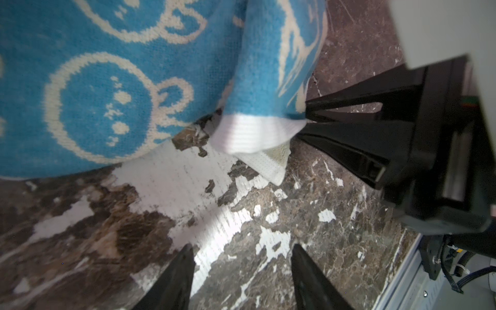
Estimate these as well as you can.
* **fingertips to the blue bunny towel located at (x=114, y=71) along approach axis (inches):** 1.2
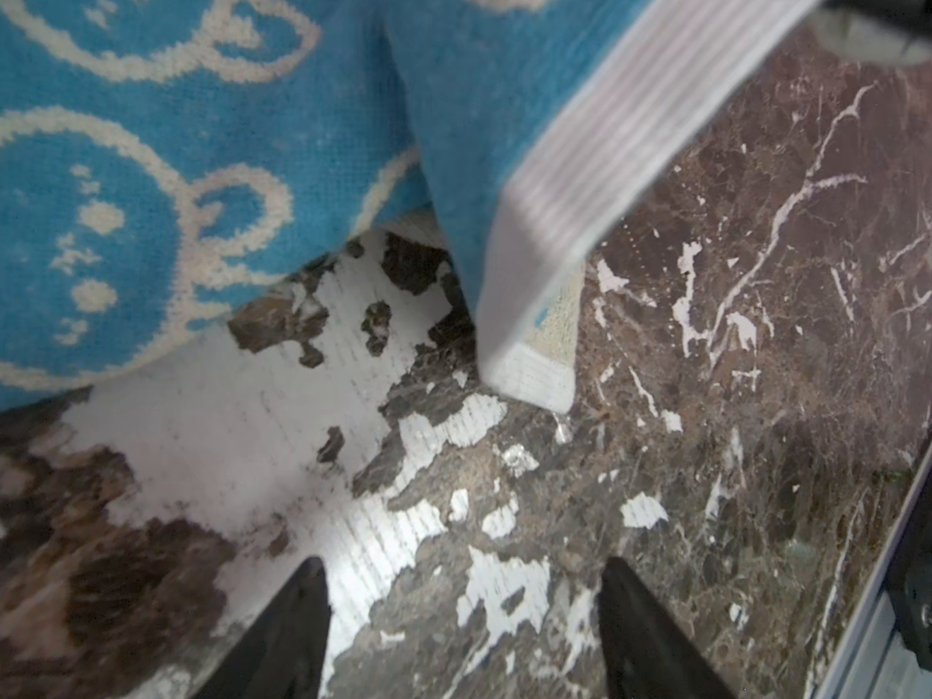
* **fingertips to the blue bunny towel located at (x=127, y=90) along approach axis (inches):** 1.6
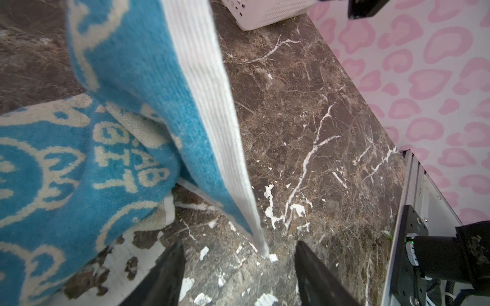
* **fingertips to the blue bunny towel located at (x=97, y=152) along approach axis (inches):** 1.9
